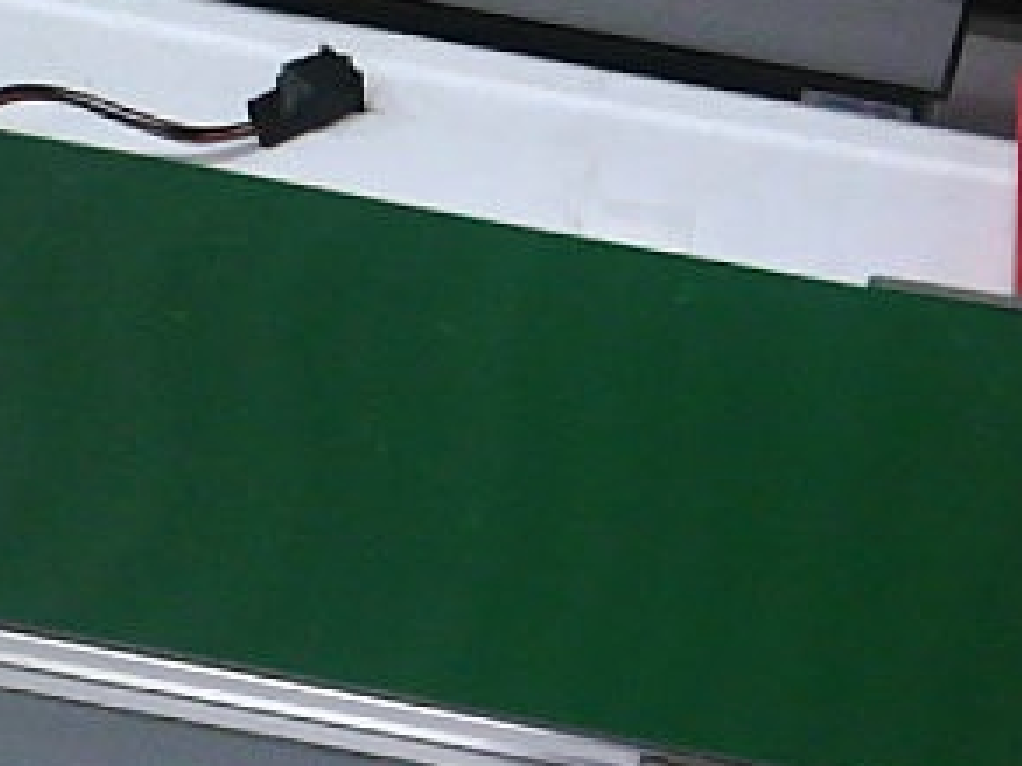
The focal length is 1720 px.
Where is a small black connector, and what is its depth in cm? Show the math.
Location: (316, 89)
Edge pixels: (253, 122), (356, 70)
Apparent span = √((356 - 253)² + (122 - 70)²) = 115 px
Real span ≈ 3.8 cm
Depth = focal length · real span / apparent span = 1720 · 3.8 / 115 = 56.8 cm
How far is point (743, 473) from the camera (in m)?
0.39
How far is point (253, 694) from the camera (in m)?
0.35
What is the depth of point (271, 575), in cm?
36.2
